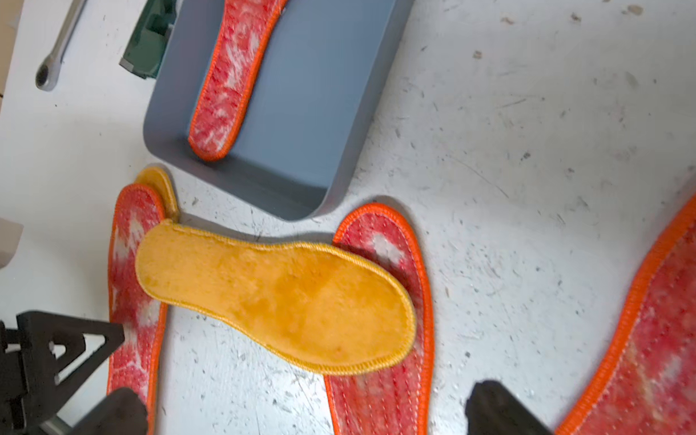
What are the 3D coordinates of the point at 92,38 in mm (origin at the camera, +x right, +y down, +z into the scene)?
(-296, -193, 396)

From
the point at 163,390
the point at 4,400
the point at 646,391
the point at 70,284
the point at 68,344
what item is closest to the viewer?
the point at 646,391

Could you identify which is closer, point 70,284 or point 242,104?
point 242,104

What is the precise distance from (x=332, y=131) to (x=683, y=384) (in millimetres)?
219

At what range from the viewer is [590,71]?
0.225 metres

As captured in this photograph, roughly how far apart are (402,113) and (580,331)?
0.151 m

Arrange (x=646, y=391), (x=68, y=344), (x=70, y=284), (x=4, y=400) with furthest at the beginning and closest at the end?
(x=70, y=284) > (x=68, y=344) > (x=4, y=400) > (x=646, y=391)

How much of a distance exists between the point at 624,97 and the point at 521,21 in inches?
2.68

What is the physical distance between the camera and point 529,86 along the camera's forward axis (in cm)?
23.5

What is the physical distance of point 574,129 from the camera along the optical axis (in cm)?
22.6

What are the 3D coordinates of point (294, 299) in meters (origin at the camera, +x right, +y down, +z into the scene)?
(-0.038, 0.052, 0.265)

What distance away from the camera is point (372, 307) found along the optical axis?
0.797ft

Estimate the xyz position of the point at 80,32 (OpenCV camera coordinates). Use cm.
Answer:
(-31.9, -20.5, 40.6)

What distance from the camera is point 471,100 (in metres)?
0.246

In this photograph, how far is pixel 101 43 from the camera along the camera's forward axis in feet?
1.275

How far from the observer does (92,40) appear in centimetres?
39.5

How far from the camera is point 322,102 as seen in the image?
279mm

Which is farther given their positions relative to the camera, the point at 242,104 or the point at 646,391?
the point at 242,104

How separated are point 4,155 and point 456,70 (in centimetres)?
56.2

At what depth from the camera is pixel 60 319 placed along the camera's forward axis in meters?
0.274

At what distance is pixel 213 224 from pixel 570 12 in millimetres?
277

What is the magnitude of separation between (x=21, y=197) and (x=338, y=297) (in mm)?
438

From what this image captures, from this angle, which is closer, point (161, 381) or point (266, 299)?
point (266, 299)
